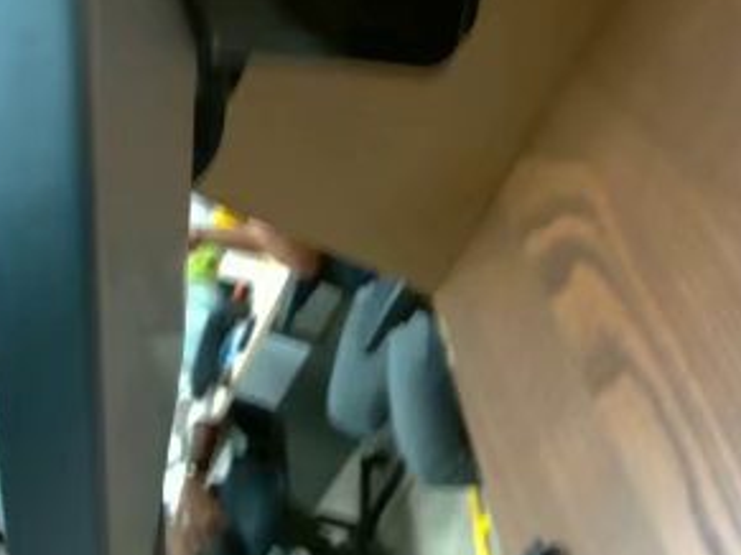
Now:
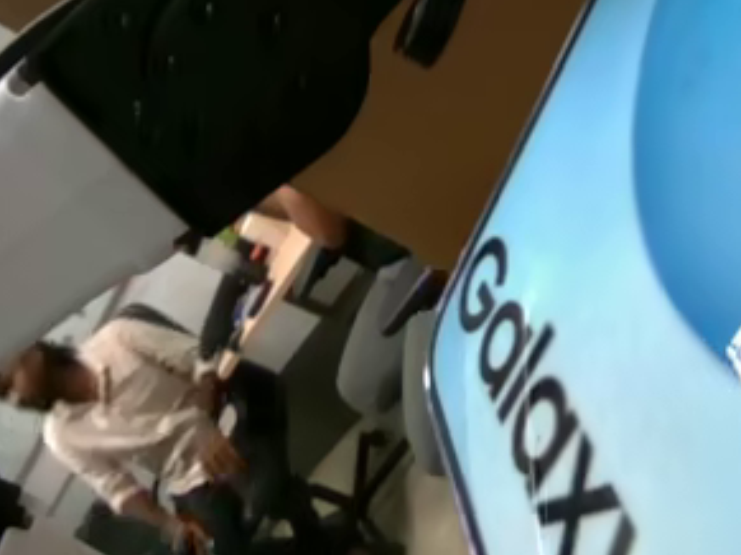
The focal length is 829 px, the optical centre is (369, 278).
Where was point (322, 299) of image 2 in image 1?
[307, 327]
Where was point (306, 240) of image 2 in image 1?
[284, 271]
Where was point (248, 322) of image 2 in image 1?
[238, 357]
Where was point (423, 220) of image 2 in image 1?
[380, 236]
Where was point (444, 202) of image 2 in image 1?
[397, 217]
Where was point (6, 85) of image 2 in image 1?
out of view
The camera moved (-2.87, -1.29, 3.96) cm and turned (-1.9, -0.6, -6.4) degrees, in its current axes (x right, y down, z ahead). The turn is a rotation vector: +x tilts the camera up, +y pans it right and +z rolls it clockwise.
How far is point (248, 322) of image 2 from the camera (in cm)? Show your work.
Match in image 1: (238, 357)
Lens distortion: small
Without the rotation = (238, 357) rotated by (1.9, 0.6, 6.4) degrees = (241, 315)
Shift in x = 241 − 248 = -7 px, too small to triangulate
Depth by eye ≈ 235.5 cm
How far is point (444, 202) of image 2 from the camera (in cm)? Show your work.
Match in image 1: (397, 217)
Lens distortion: small
Without the rotation = (397, 217) rotated by (1.9, 0.6, 6.4) degrees = (414, 193)
Shift in x = 414 − 444 = -30 px
Pixels from centre = 414 − 369 = 45 px
Depth = (focal length × move right − pixels from centre × move ahead) / shift = (829 × (-2.87) − 45 × 3.96) / (-30) = (-2379.23 − 178.2) / (-30) = -2557.43 / (-30) = 85.2 cm
